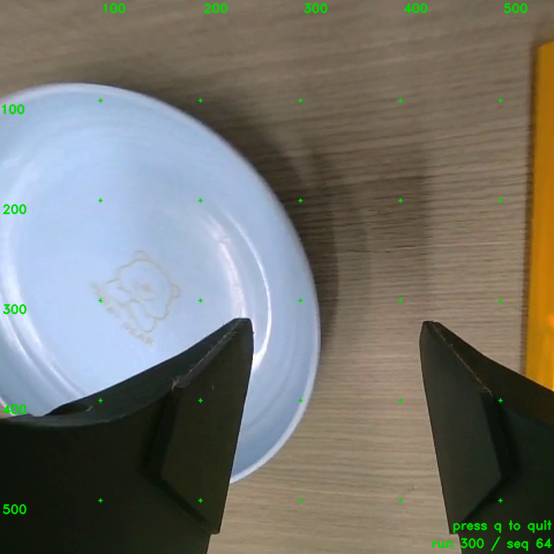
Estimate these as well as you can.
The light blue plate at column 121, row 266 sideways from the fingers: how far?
0.107 m left.
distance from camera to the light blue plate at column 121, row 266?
0.223 m.
